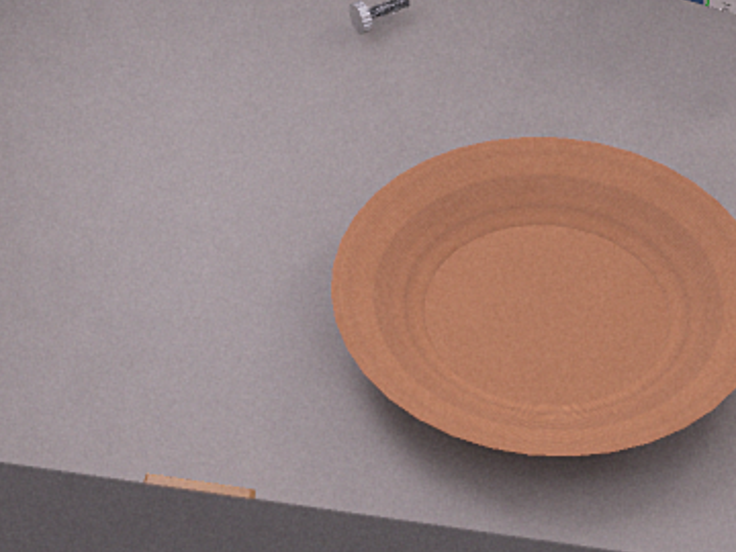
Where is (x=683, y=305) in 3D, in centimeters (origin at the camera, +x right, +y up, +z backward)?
(12.1, -1.1, -84.2)

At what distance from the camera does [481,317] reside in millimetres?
843

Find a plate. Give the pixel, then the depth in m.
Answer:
[548, 297], 0.850 m

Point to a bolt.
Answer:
(369, 15)

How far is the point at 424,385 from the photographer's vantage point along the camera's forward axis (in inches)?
31.82

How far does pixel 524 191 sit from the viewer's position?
880 millimetres

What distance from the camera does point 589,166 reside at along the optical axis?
2.896ft

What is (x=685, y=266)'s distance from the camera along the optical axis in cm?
85.3

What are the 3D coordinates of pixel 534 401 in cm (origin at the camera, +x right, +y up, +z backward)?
(6.2, -4.7, -81.4)

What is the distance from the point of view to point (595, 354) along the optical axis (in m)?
0.83

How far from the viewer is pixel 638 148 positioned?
2.992 feet

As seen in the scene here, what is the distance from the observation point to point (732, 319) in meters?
0.83
